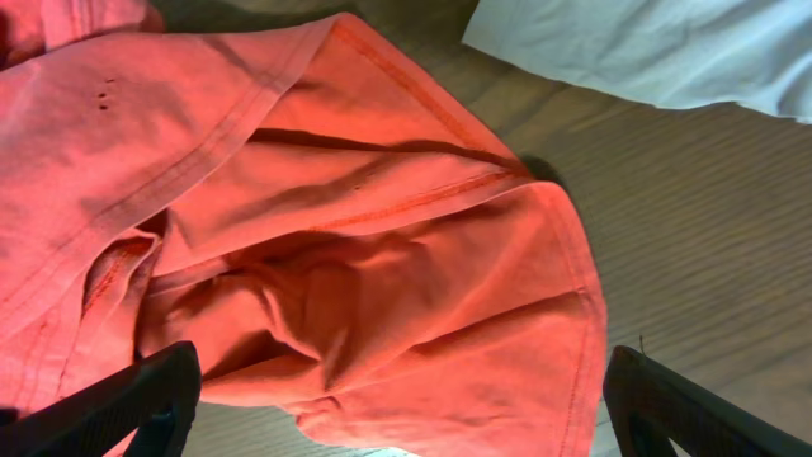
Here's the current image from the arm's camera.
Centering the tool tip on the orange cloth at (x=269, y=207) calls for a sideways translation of 66mm left.
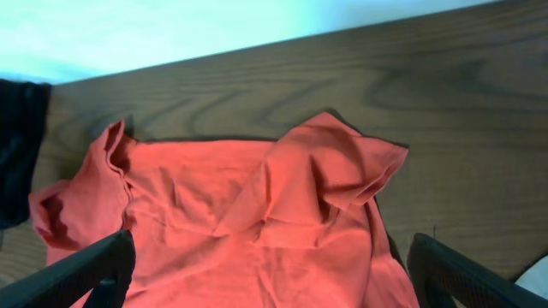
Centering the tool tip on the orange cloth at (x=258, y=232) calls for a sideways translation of 16mm left.
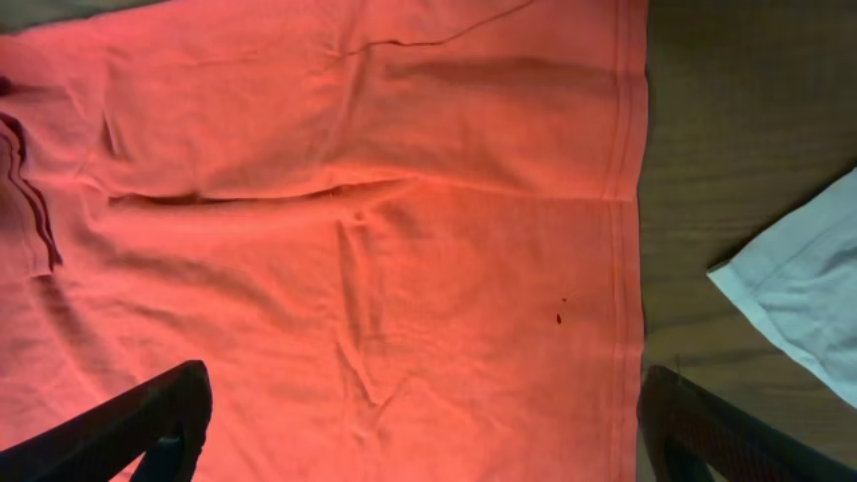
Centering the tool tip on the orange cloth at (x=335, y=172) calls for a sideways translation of 55mm left.
